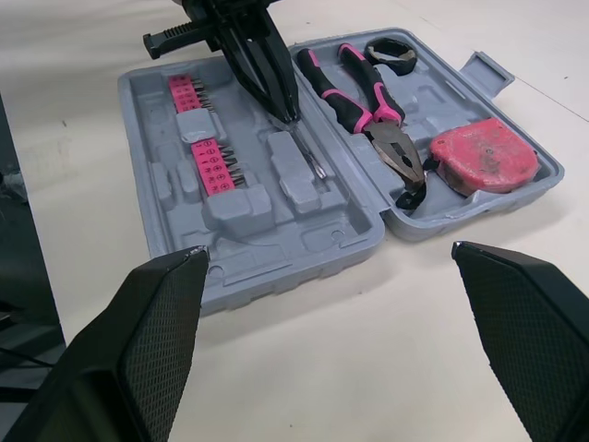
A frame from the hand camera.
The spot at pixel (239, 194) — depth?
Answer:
20 cm
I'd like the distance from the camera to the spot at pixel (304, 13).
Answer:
38 cm
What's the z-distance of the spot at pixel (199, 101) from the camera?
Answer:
26 cm
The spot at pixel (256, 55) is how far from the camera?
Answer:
23 cm
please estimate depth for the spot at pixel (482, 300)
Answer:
9 cm
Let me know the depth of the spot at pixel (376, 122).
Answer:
25 cm
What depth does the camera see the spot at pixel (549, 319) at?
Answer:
6 cm
